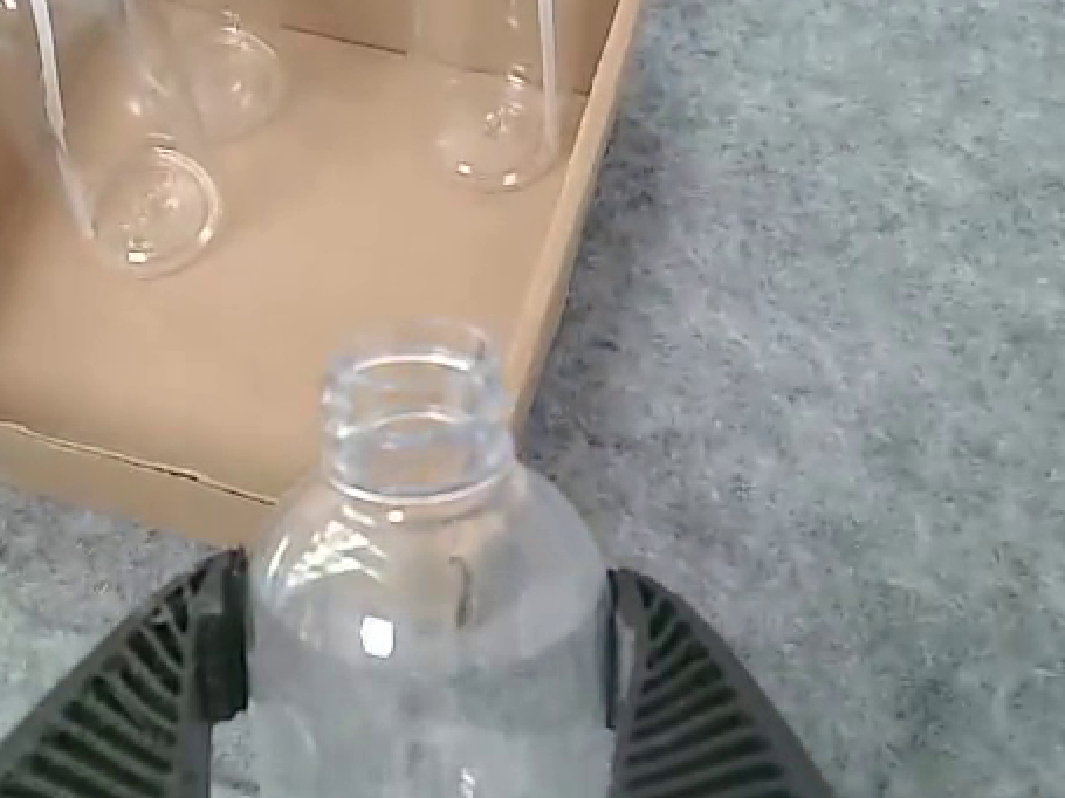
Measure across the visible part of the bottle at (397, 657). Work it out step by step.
Real size: about 4.4 cm
Edge pixels: (249, 661), (602, 652)
Size in pixels = sqrt((602 - 249)^2 + (661 - 652)^2) = 353 px
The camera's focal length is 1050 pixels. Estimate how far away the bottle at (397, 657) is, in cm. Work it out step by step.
Distance = focal length * real size / size in pixels = 1050 * 4.4 / 353 = 13.1 cm
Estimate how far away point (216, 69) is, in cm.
30.1
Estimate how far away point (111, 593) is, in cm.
24.0
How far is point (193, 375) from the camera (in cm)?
26.3
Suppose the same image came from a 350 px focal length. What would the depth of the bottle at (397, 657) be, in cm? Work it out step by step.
Distance = focal length * real size / size in pixels = 350 * 4.4 / 353 = 4.4 cm
